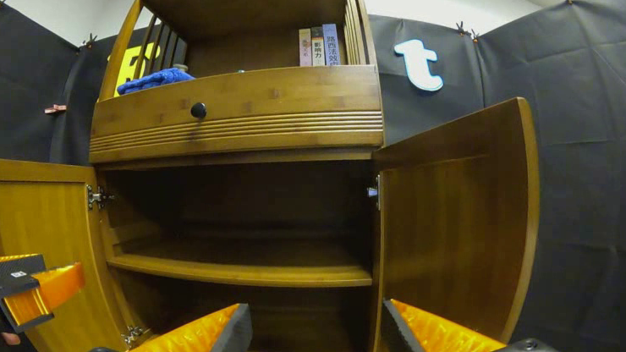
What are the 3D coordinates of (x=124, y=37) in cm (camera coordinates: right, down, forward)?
(-45.3, -38.6, 45.6)

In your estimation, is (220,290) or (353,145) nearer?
(353,145)

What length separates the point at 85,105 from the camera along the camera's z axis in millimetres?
811

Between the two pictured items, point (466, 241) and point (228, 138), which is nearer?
point (466, 241)

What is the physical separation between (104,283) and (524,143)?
68.3 centimetres

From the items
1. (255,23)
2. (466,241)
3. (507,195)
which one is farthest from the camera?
(255,23)

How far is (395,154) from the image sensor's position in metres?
0.307

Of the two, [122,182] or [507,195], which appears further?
[122,182]

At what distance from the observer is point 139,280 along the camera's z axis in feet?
1.735

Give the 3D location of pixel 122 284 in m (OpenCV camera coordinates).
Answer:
(-0.438, 0.279, 0.460)

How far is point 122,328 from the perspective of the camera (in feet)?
1.333

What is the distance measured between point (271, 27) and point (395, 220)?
2.609 feet

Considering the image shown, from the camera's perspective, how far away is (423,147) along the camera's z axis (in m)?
0.237

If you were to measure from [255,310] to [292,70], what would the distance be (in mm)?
795

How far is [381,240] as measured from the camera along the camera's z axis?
366 millimetres

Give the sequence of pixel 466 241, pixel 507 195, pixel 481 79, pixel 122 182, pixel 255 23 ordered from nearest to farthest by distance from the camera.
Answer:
pixel 507 195, pixel 466 241, pixel 122 182, pixel 255 23, pixel 481 79

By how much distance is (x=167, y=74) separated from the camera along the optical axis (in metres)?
0.446

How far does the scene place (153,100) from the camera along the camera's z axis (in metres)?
0.408

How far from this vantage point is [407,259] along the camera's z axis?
28.0 centimetres

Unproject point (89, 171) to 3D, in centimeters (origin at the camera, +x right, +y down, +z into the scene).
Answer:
(-44.5, -1.5, 40.3)

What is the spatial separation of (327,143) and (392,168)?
0.354 ft

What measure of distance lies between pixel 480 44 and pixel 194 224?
4.832 ft

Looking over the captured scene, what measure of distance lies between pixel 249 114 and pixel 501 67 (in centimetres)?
109.3
